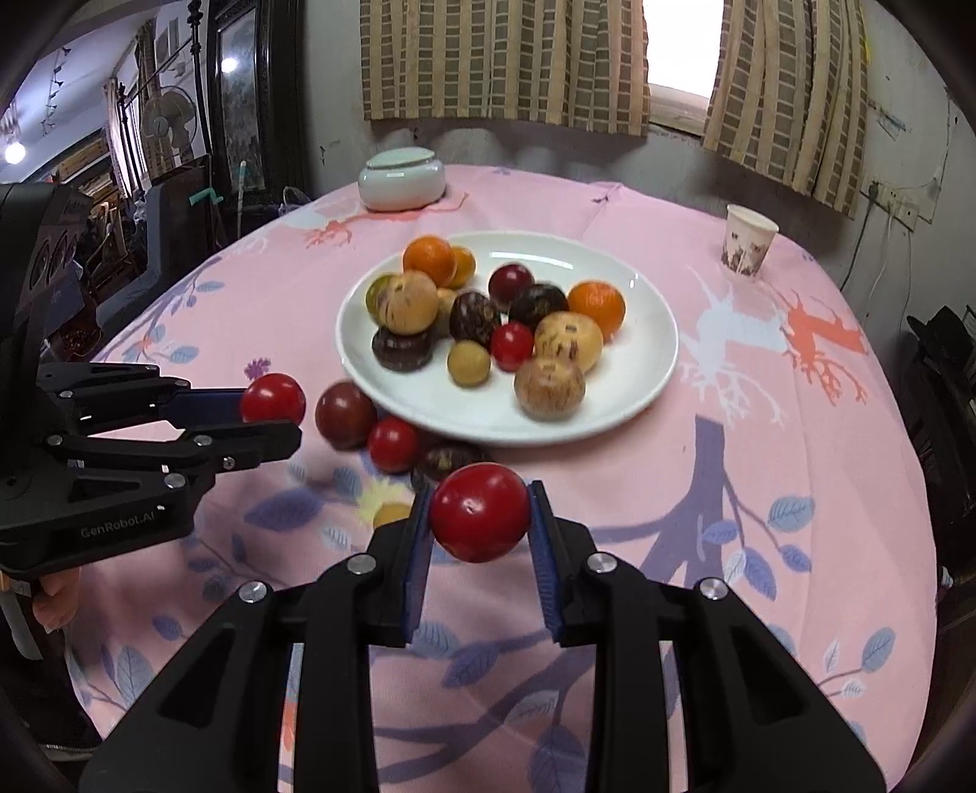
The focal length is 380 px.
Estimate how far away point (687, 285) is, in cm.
35.4
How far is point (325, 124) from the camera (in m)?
1.125
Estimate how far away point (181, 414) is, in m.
0.129
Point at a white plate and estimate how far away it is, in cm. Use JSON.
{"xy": [635, 367], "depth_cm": 25.2}
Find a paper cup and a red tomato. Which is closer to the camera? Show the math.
Paper cup: at (750, 232), depth ≈ 32.4 cm
Red tomato: at (479, 513), depth ≈ 10.1 cm
Depths: 10.1 < 32.4
Closer: red tomato
